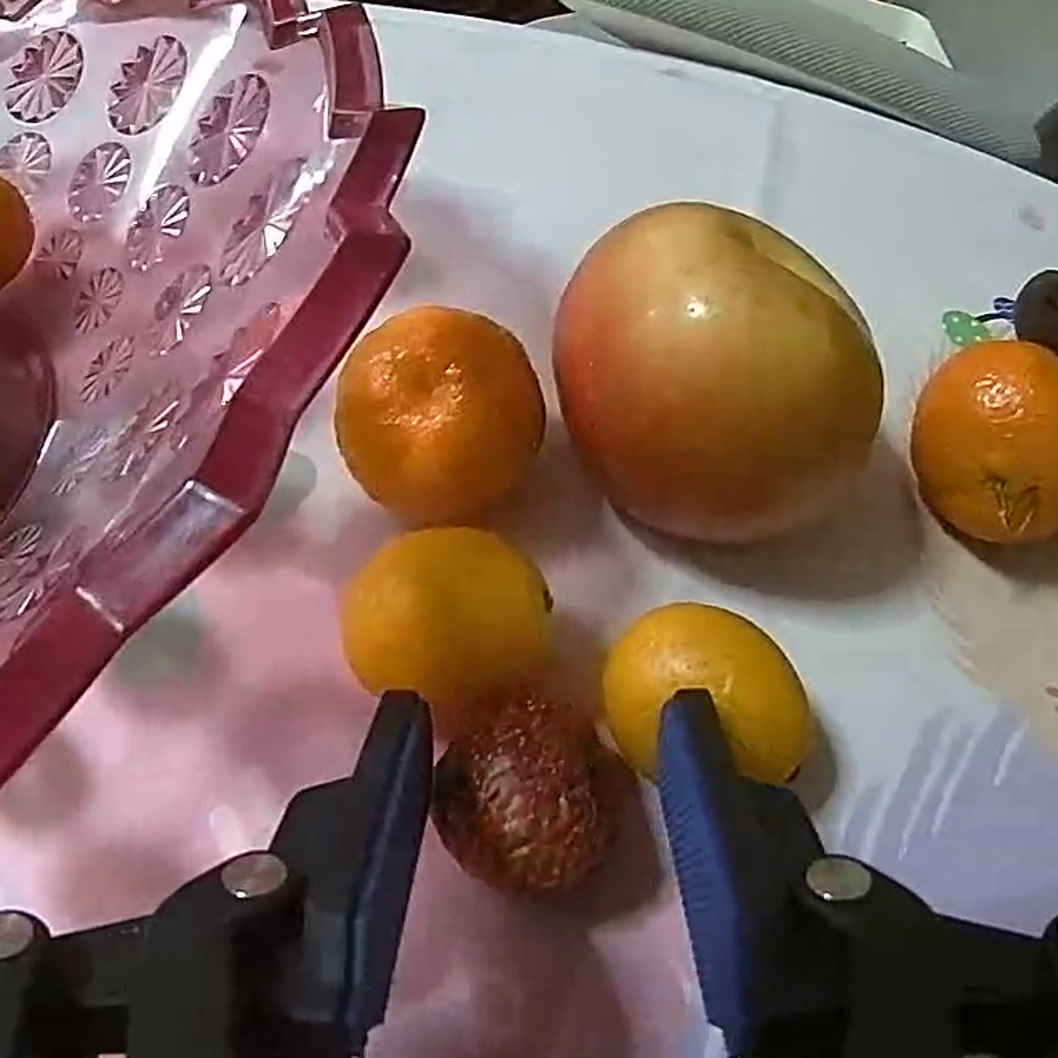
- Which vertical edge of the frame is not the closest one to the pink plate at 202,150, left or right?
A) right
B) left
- A
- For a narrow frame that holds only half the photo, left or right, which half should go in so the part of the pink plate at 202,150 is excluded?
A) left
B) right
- B
